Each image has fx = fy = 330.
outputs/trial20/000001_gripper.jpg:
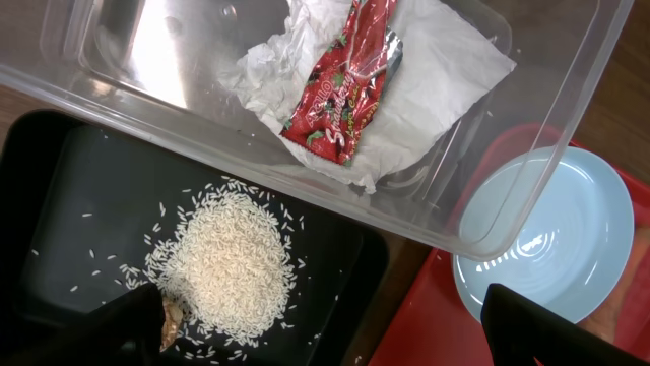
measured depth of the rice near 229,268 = 10.9 inches.
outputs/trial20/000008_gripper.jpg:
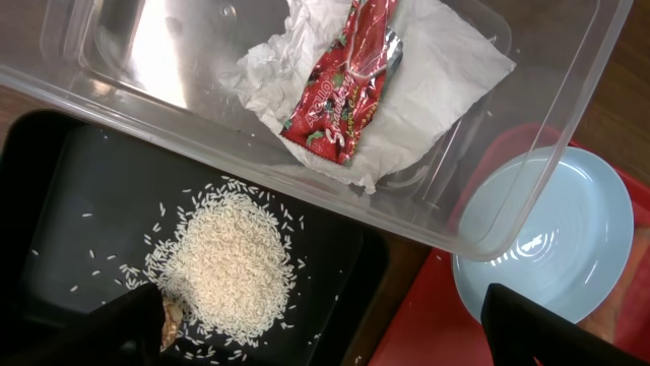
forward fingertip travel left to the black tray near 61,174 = 6.1 inches.
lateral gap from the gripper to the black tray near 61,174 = Left 7.9 inches.
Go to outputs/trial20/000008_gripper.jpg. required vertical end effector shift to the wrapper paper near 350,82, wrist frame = Up 1.3 inches.
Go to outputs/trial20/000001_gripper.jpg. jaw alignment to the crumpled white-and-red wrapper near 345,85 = Right 0.6 inches and up 1.2 inches.
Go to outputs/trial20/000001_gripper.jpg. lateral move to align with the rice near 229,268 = Left 3.2 inches.
